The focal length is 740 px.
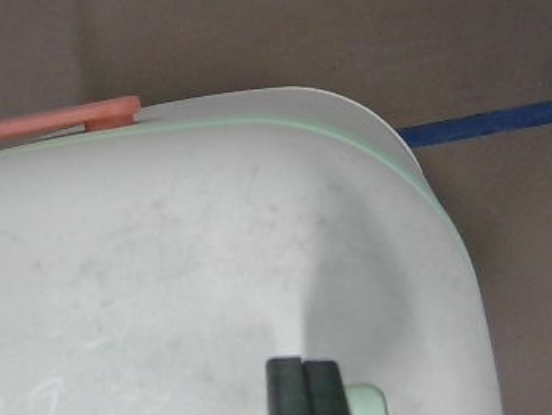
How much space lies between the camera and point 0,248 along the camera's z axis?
0.174 meters

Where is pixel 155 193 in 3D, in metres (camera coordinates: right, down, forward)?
(-0.028, -0.003, 0.169)

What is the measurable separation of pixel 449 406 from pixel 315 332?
36 millimetres

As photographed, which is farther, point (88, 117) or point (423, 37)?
point (423, 37)

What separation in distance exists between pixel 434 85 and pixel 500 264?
8.9cm

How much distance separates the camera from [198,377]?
0.566ft

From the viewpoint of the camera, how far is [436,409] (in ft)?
0.570

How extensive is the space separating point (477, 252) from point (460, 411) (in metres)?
0.183

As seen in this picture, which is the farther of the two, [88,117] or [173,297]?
[88,117]

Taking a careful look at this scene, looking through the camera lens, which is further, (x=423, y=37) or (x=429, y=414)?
(x=423, y=37)

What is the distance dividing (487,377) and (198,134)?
0.090m

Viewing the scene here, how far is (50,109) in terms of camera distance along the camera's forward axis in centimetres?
35.7

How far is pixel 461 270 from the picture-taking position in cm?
17.9

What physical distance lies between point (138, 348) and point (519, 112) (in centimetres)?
22.3

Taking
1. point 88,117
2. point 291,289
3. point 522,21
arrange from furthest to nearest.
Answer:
point 522,21 > point 88,117 > point 291,289

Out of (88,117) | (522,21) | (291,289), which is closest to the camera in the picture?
(291,289)

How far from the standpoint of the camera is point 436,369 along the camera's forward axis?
17.2 cm

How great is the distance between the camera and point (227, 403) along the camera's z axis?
0.569 feet

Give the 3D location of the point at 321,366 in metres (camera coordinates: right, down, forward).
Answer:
(0.009, 0.033, 0.158)

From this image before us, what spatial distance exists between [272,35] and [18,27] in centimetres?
12.4

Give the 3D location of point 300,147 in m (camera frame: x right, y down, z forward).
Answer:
(0.006, -0.014, 0.171)

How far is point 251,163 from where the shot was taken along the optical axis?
0.552ft

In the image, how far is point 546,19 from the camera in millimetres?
318
